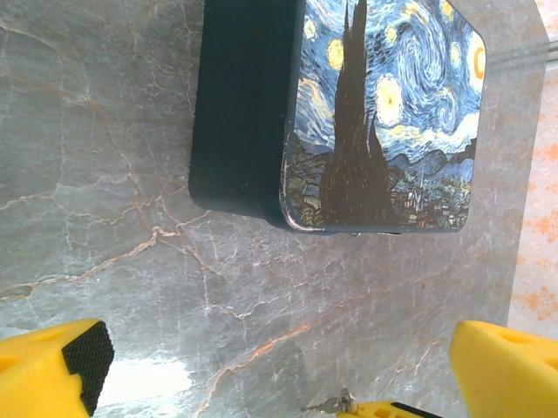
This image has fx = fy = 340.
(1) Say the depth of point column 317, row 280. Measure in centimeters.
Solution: 24.9 cm
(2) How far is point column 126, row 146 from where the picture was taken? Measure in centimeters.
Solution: 15.4 cm
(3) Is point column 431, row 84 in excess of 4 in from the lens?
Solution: yes
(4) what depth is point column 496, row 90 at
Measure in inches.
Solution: 18.2 in
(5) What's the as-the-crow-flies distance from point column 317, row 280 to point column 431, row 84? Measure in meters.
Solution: 0.146 m
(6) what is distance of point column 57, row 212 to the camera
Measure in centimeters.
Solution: 13.9 cm
